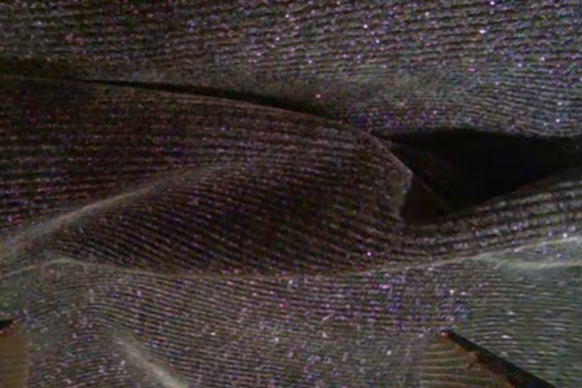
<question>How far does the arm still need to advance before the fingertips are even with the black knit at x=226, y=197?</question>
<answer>Something like 0.03 meters.</answer>
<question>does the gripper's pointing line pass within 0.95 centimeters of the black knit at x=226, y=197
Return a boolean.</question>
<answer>False</answer>
